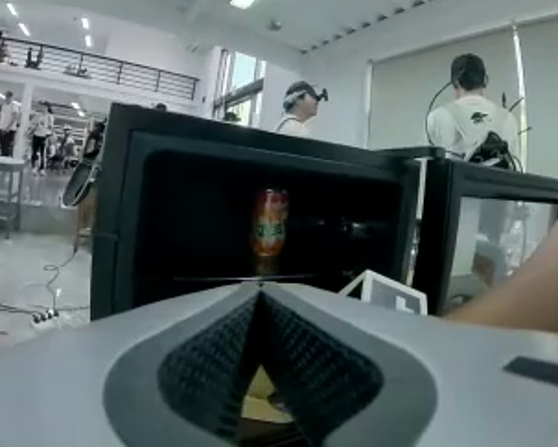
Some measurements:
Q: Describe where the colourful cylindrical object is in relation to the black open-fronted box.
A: The colourful cylindrical object is inside the black open-fronted box.
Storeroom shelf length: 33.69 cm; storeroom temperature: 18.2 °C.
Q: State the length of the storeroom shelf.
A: 33.69 cm
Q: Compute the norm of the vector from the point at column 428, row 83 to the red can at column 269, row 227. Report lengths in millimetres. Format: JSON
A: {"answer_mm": 2949}
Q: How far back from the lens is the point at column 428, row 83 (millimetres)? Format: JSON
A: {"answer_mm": 2488}
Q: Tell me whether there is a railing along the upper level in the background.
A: Yes, there is.
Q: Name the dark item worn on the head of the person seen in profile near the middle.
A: A cap
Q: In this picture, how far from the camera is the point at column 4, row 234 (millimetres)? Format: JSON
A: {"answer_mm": 2101}
